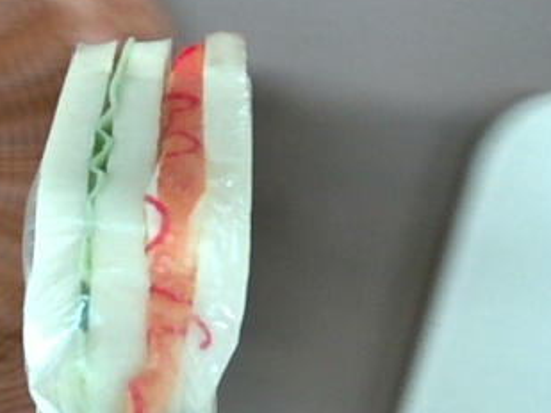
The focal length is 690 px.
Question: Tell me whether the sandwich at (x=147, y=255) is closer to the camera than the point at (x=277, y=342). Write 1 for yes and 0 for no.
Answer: 1

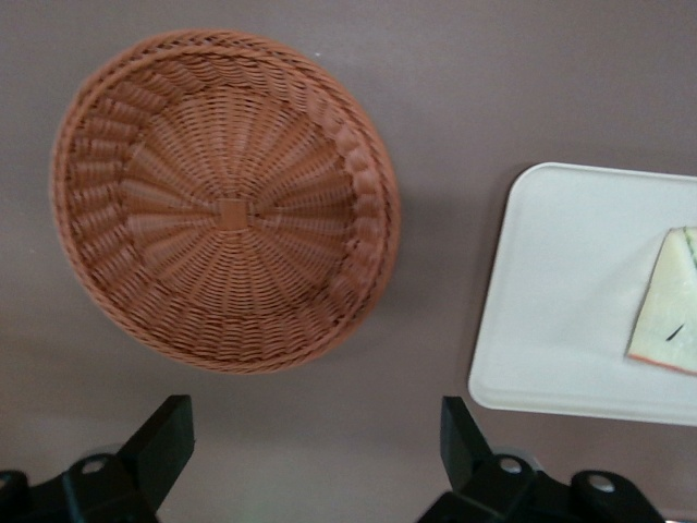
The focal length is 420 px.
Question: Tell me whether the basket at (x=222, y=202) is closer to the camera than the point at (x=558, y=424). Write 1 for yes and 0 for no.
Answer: 1

